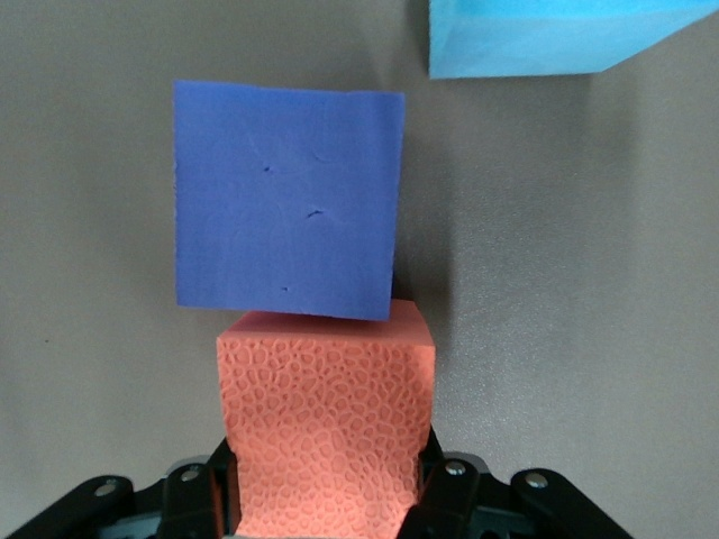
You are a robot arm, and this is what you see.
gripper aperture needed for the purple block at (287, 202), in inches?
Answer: 2.3 inches.
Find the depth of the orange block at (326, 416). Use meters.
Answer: 0.120 meters.
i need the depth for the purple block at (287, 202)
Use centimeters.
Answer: 11.3 centimeters.
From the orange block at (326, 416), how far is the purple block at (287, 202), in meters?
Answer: 0.059 meters.
